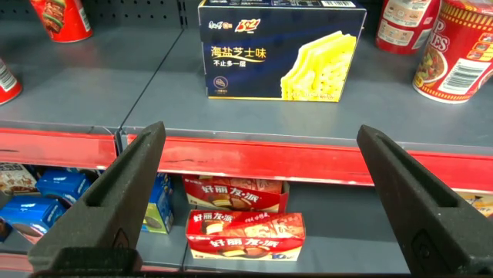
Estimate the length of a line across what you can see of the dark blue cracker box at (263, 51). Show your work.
Physical size ≈ 16.8 cm
Edge pixels: (202, 51), (354, 51)
Size in the image = 354 − 202 = 152 px
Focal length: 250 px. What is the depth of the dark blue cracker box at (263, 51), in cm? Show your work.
Depth = focal length × physical size ÷ size in the image = 250 × 16.8 ÷ 152 = 27.6 cm
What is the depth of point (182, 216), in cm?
63.8
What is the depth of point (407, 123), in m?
0.288
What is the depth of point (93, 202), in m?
0.076
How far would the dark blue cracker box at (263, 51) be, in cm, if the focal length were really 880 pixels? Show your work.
Depth = focal length × physical size ÷ size in the image = 880 × 16.8 ÷ 152 = 97.3 cm
